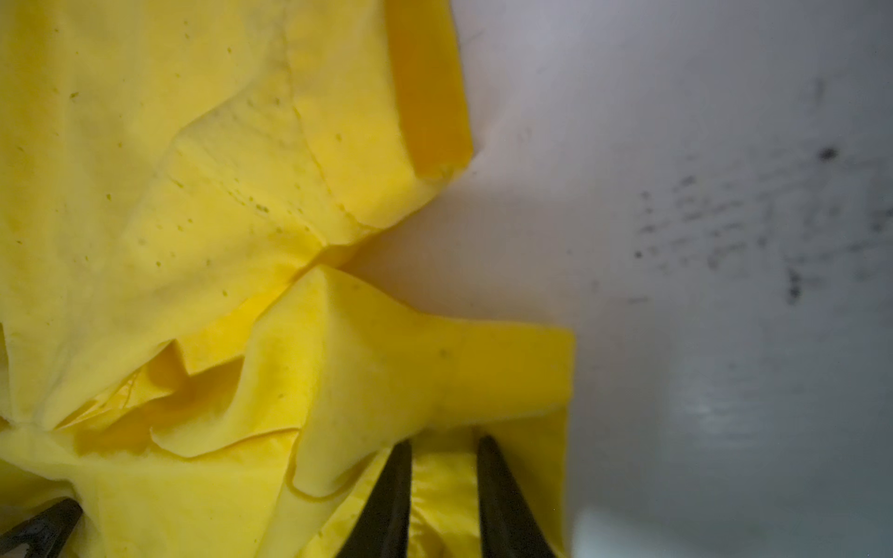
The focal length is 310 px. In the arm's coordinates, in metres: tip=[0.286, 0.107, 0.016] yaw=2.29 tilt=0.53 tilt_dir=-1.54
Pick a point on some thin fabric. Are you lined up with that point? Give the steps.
Thin fabric: at (221, 138)
Spot straight below the gripper: (441, 453)
Gap right in the image ≈ -0.047 m
Gap up in the image ≈ 0.083 m
Image right, in the arm's axes = (cos(yaw), sin(yaw)) = (cos(2.29), sin(2.29)) = (-0.659, 0.752)
Image up, in the arm's axes = (-sin(yaw), cos(yaw)) = (-0.752, -0.659)
Move = gap right × image right + gap up × image up = -0.047 × (-0.659, 0.752) + 0.083 × (-0.752, -0.659) = (-0.031, -0.090) m
Target = tip + move = (0.286, 0.107) + (-0.031, -0.090) = (0.255, 0.017) m
Length of the move = √((-0.031)² + (-0.090)²) = 0.095 m
Lined up (within 0.02 m)? 0.095 ≥ 0.02, so no
